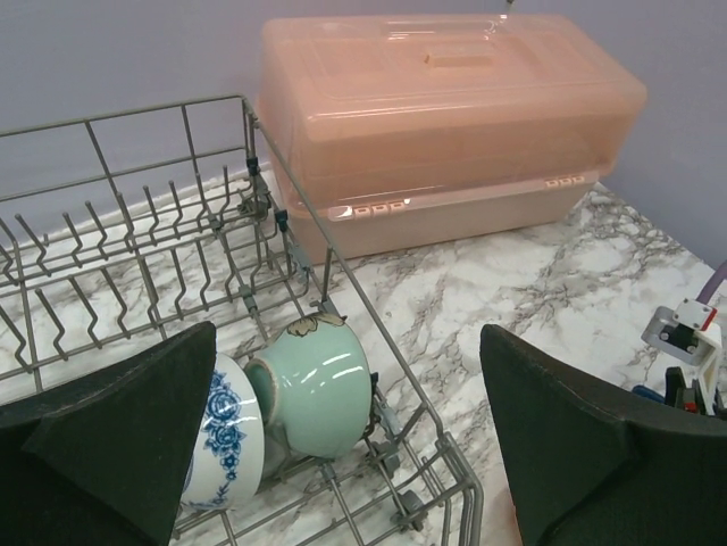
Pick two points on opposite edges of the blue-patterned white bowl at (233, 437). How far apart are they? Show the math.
Real size: about 9.2 cm
Edge pixels: (215, 509), (248, 380)
Size in pixels = sqrt((248 - 215)^2 + (509 - 380)^2) = 133 px
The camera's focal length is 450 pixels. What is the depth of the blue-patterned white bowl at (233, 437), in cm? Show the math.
Depth = focal length * real size / size in pixels = 450 * 9.2 / 133 = 31.1 cm
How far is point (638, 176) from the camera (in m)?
0.707
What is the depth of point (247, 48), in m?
0.495
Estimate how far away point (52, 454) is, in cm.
7.3
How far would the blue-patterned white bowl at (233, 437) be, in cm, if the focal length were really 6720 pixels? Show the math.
Depth = focal length * real size / size in pixels = 6720 * 9.2 / 133 = 464.8 cm
